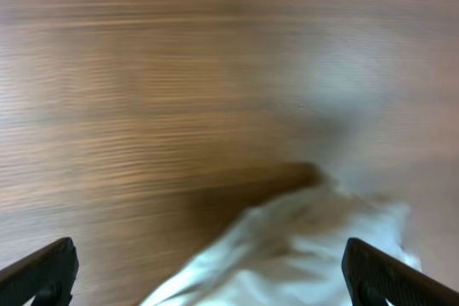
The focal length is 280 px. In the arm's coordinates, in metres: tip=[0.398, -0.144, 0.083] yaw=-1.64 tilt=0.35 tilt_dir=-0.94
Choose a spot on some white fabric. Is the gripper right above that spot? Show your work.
White fabric: at (269, 264)
Where the gripper would land: (172, 172)
Gap right in the picture ≈ 0.074 m
Gap up in the picture ≈ -0.079 m
Picture right, in the arm's axes = (cos(yaw), sin(yaw)) = (cos(-1.64), sin(-1.64)) = (-0.069, -0.998)
Picture up, in the arm's axes = (-sin(yaw), cos(yaw)) = (0.998, -0.069)
Move = gap right * picture right + gap up * picture up = 0.074 * (-0.069, -0.998) + (-0.079) * (0.998, -0.069) = (-0.084, -0.068) m
Goal = tip + move = (0.398, -0.144) + (-0.084, -0.068) = (0.314, -0.212) m
Length of the move = sqrt((-0.084)^2 + (-0.068)^2) = 0.108 m
Lined up (within 0.02 m)? 0.108 >= 0.02, so no
